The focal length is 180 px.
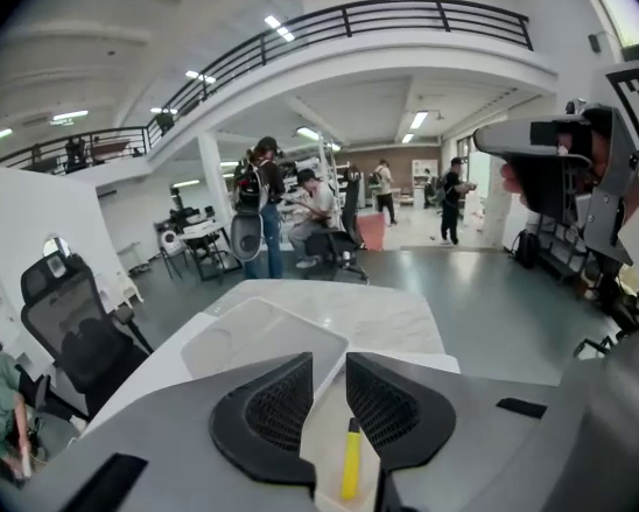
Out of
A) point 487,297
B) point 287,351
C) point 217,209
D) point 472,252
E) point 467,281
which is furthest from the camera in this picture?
point 217,209

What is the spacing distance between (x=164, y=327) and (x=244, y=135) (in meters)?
4.045

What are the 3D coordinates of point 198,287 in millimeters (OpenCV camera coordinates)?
(-1676, 417, 2165)

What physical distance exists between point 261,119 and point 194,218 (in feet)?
7.628

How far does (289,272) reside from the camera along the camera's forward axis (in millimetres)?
2174

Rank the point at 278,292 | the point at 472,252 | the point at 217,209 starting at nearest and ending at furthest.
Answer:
the point at 278,292 → the point at 472,252 → the point at 217,209

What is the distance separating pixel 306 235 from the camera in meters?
2.054

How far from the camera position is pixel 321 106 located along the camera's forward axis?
288.1 cm

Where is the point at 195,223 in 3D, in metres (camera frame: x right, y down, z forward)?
(-1.663, -0.455, 2.098)

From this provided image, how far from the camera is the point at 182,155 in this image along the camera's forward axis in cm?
311.7

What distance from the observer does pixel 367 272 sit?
6.505 ft

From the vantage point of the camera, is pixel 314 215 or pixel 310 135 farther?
pixel 310 135

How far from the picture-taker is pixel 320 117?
333.4 cm

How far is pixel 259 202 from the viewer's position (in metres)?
1.492

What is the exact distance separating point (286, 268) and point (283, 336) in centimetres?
204.4

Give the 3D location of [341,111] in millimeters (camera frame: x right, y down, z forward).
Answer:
(428, -3072, 3165)

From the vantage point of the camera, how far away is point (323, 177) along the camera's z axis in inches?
89.75

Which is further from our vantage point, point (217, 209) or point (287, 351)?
point (217, 209)

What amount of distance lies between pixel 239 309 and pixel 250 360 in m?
0.136

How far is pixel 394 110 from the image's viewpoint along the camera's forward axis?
3046 mm

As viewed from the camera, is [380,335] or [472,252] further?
[472,252]

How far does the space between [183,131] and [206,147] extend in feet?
2.297

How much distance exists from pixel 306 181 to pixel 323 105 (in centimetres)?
227.9
